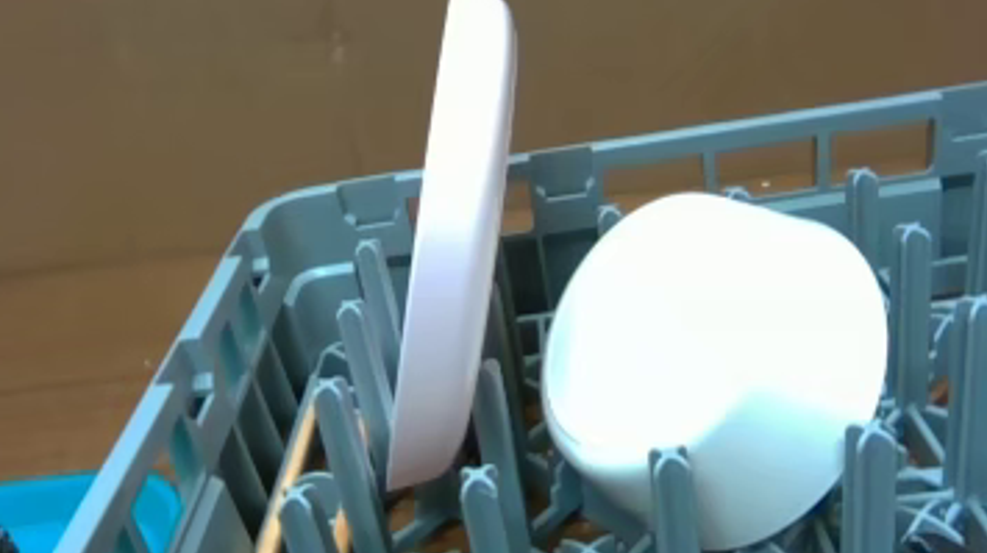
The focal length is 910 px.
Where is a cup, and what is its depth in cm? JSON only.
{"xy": [715, 340], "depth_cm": 26.5}
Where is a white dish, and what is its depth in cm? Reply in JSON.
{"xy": [474, 81], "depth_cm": 26.1}
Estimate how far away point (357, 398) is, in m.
0.376
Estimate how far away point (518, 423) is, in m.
0.339
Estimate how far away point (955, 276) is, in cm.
43.1
